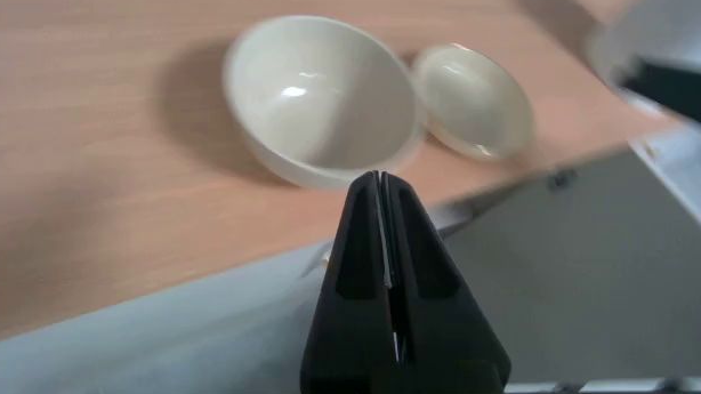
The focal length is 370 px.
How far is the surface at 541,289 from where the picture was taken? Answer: about 72.0 centimetres
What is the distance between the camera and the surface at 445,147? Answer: about 34.8 centimetres
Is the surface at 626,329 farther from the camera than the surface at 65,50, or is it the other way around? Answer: the surface at 626,329
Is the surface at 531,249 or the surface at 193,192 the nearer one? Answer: the surface at 193,192
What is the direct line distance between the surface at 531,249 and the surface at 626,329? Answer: about 19.3 centimetres
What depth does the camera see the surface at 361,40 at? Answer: about 29.0 centimetres
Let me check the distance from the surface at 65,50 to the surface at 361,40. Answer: about 22.6 centimetres
